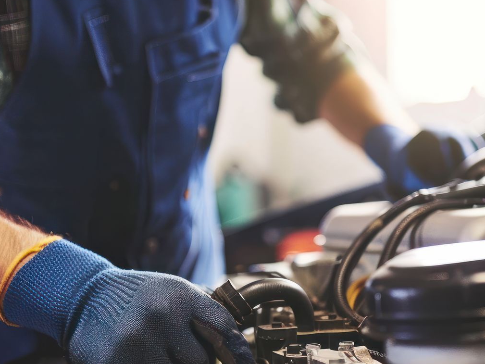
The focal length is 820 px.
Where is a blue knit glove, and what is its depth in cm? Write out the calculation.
Pixel: (123, 320)
Endpoints: (10, 282), (254, 362)
Size in pixels = √((254 - 10)² + (362 - 282)²) = 257 px
True size ≈ 21.8 cm
Depth = focal length · true size / size in pixels = 820 · 21.8 / 257 = 69.6 cm
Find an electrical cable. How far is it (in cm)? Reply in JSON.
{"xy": [399, 236], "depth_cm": 79.3}
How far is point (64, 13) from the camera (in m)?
1.20
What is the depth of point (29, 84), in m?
1.18
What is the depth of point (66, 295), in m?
0.75
